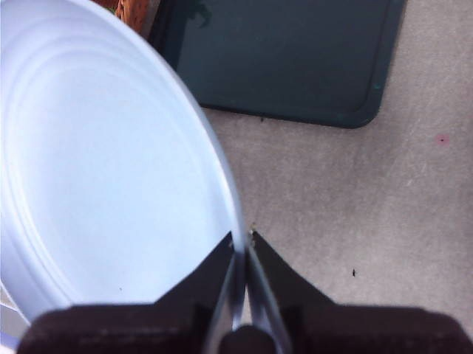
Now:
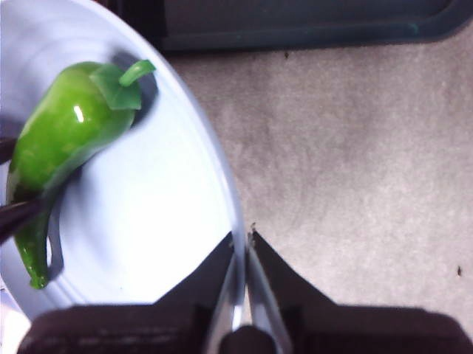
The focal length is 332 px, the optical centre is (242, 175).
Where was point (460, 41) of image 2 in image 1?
[364, 130]
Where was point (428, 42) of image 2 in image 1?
[346, 127]
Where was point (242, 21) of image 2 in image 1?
[237, 93]
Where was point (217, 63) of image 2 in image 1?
[213, 115]
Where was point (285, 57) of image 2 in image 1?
[261, 121]
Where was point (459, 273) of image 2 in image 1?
[354, 274]
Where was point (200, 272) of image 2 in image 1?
on the gripper
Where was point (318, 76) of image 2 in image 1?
[280, 135]
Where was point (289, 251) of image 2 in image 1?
hidden
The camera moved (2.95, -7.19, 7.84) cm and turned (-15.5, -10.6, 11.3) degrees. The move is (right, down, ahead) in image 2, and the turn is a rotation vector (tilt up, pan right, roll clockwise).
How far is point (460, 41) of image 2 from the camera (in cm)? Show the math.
In image 1: (364, 130)
Lens distortion: small
Corrected for the turn = (364, 130) rotated by (15.5, 10.6, -11.3) degrees = (432, -12)
Disparity in y = -12 - 41 = -53 px
Pixels from centre = -12 - 175 = -187 px
Depth = (focal length * move down - pixels from centre * move ahead) / disparity = (332 * (-7.19) - (-187) * 7.84) / (-53) = (-2387.08 - (-1466.08)) / (-53) = -921 / (-53) = 17.4 cm
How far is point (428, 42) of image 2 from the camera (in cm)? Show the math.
In image 1: (346, 127)
Lens distortion: small
Corrected for the turn = (346, 127) rotated by (15.5, 10.6, -11.3) degrees = (409, -10)
Disparity in y = -10 - 42 = -52 px
Pixels from centre = -10 - 175 = -185 px
Depth = (focal length * move down - pixels from centre * move ahead) / disparity = (332 * (-7.19) - (-185) * 7.84) / (-52) = (-2387.08 - (-1450.4)) / (-52) = -936.68 / (-52) = 18.0 cm
